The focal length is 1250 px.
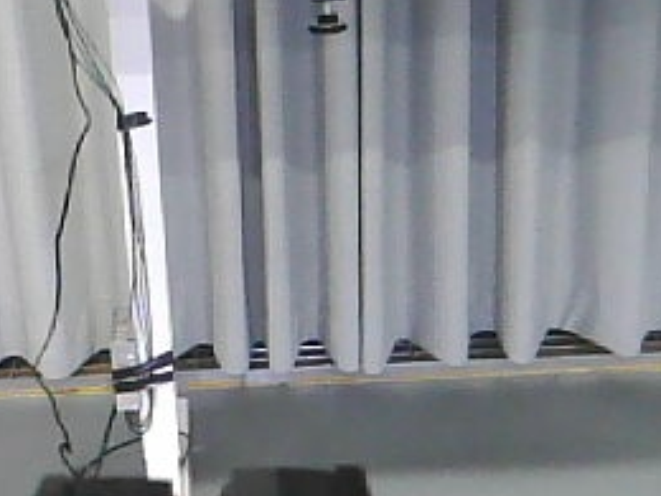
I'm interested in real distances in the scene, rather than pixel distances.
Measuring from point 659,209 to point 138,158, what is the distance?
96.4 cm

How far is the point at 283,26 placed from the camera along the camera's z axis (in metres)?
1.823

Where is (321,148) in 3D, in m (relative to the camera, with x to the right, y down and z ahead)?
(-0.014, -0.151, 1.919)

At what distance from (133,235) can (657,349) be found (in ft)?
3.388

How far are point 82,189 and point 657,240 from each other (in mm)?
911

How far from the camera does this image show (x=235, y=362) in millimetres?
2027

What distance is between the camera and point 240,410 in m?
1.992

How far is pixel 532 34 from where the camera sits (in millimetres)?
1858

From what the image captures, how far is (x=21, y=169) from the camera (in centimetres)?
187.7

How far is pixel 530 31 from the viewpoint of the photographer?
1857 millimetres

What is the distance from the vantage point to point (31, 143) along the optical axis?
186.4 centimetres

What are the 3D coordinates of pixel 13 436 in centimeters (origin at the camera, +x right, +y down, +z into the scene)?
(-48.4, 29.0, 188.9)

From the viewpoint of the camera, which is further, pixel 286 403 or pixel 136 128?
pixel 286 403

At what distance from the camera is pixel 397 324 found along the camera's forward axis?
209.7 centimetres

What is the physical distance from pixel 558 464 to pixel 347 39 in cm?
68.1

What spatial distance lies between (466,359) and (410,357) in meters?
0.092

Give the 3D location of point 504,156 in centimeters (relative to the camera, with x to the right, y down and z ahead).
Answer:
(26.3, -14.0, 195.2)

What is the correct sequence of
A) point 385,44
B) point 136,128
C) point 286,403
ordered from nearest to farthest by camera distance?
1. point 136,128
2. point 385,44
3. point 286,403

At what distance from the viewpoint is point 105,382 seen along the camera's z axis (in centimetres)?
204.9

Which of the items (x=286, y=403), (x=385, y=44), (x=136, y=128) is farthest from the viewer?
(x=286, y=403)

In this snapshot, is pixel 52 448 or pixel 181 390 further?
pixel 181 390

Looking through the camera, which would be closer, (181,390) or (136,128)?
(136,128)

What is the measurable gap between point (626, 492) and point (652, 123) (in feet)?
1.829
